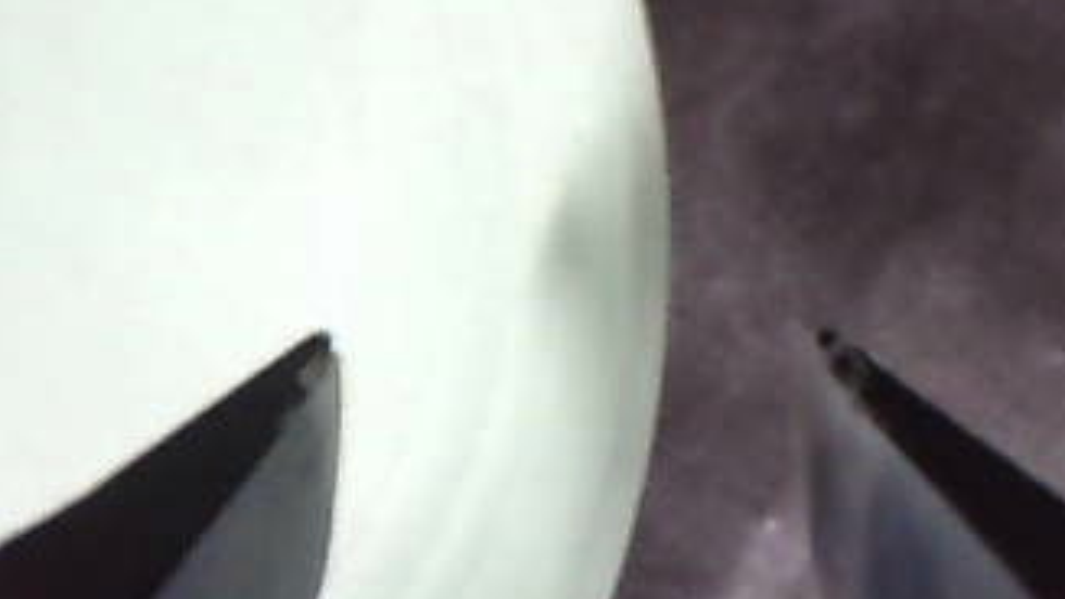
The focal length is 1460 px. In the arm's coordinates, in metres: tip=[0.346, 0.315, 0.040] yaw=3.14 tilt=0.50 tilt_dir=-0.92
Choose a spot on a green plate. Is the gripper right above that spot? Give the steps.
Green plate: at (17, 30)
Spot straight below the gripper: (611, 359)
Offset right in the image ≈ -0.082 m
Offset up in the image ≈ 0.033 m
Image right, in the arm's axes = (cos(yaw), sin(yaw)) = (cos(3.14), sin(3.14)) = (-1.000, 0.002)
Image up, in the arm's axes = (-sin(yaw), cos(yaw)) = (-0.002, -1.000)
Move = offset right × image right + offset up × image up = -0.082 × (-1.000, 0.002) + 0.033 × (-0.002, -1.000) = (0.082, -0.033) m
Goal = tip + move = (0.346, 0.315) + (0.082, -0.033) = (0.428, 0.282) m
Distance to move = √(0.082² + (-0.033)²) = 0.088 m
Lined up (within 0.02 m)? 0.088 ≥ 0.02, so no
